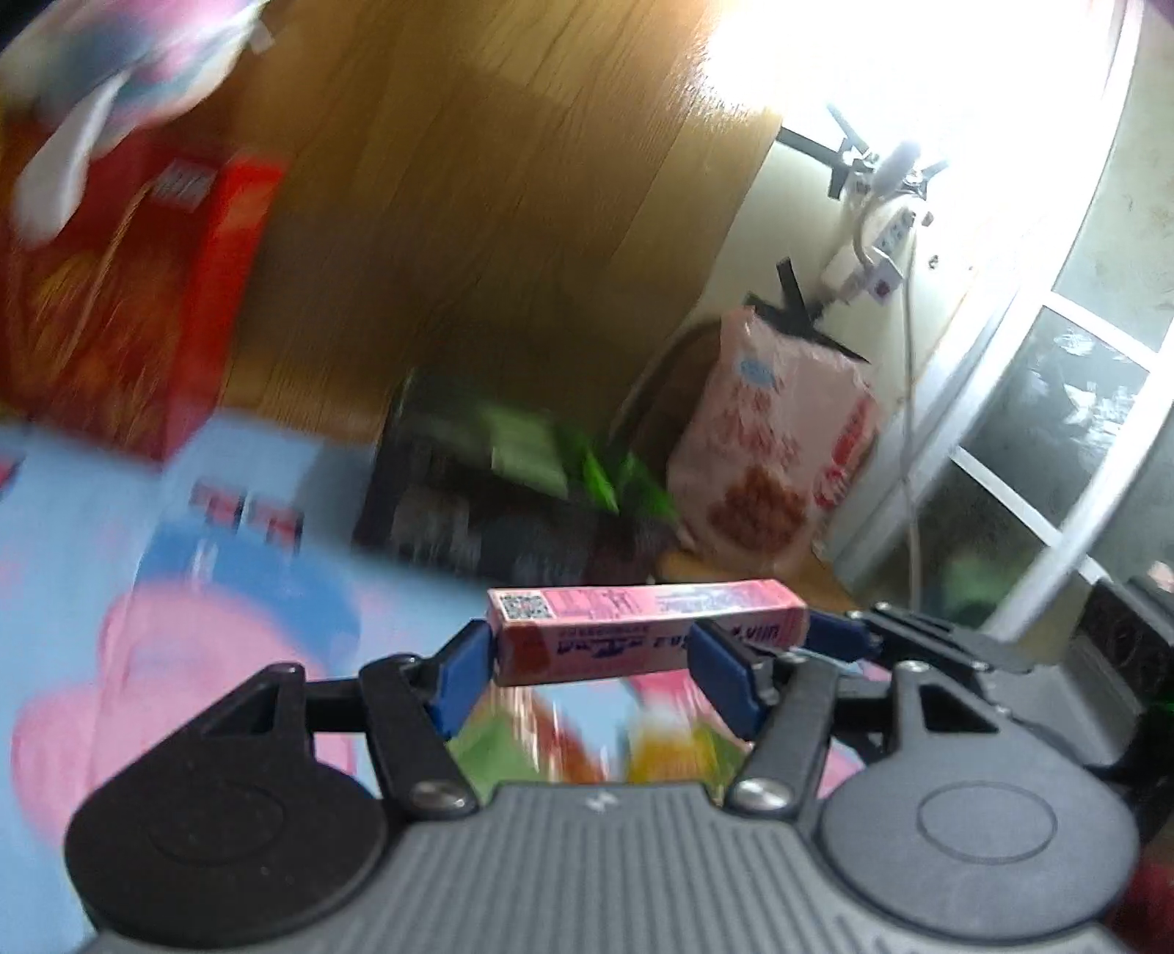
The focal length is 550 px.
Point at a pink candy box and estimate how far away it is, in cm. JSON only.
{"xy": [564, 634], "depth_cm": 13.5}
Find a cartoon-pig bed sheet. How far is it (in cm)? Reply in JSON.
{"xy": [148, 588], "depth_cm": 19.8}
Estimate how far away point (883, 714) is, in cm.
8.5
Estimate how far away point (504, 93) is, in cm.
31.2
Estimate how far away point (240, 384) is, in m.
0.363
